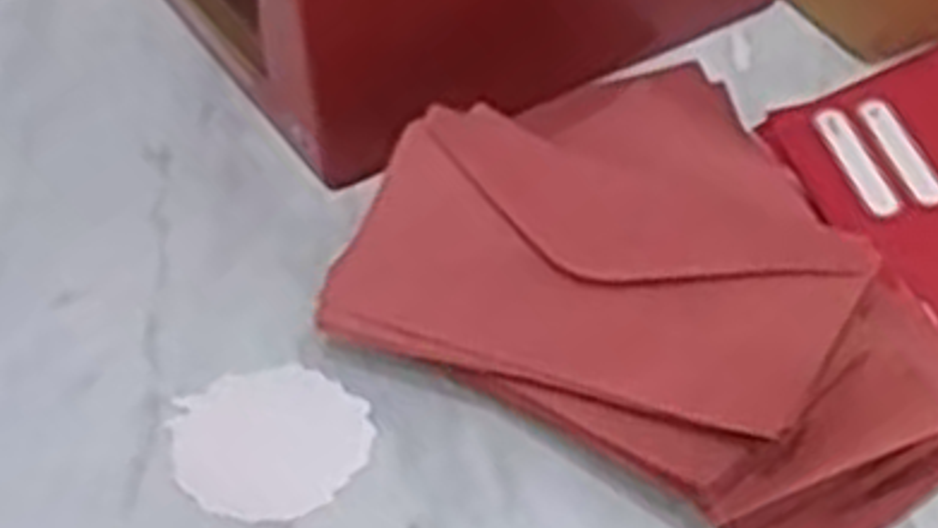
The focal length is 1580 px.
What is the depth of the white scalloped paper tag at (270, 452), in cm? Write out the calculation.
Endpoints: (164, 428), (376, 428)
Physical size ≈ 7.5 cm
Apparent size = 376 − 164 = 212 px
Depth = focal length × physical size / apparent size = 1580 × 7.5 / 212 = 55.9 cm
